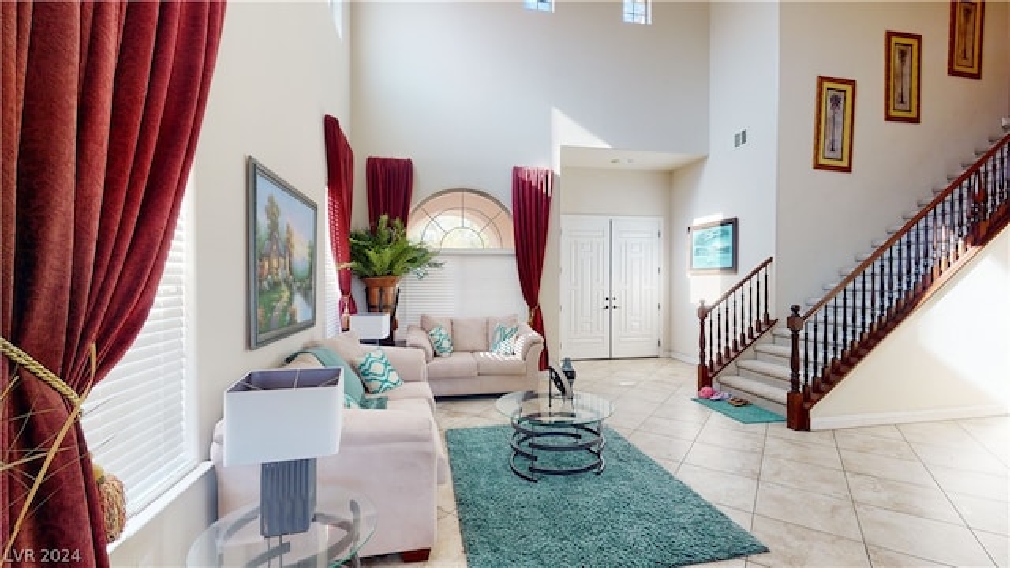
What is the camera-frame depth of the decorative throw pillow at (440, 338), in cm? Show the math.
Edges: (435, 326), (447, 356)
Physical size parallel to the image plane ≈ 34.6 cm
Apparent size = sqrt((447 - 435)^2 + (356 - 326)^2) = 32 px
Focal length ≈ 450 px
Depth = focal length * physical size / apparent size = 450 * 34.6 / 32 = 486.6 cm
